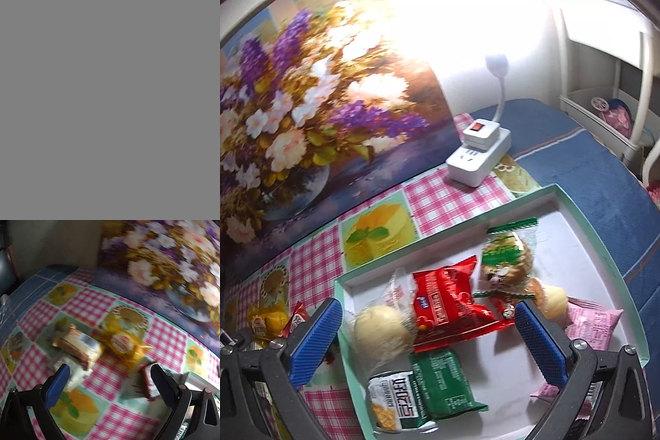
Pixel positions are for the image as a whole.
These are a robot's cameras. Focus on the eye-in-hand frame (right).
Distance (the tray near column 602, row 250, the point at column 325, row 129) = 36.7 cm
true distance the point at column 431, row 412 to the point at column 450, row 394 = 2.6 cm
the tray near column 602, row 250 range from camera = 16.4 cm
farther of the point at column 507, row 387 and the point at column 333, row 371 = the point at column 333, row 371
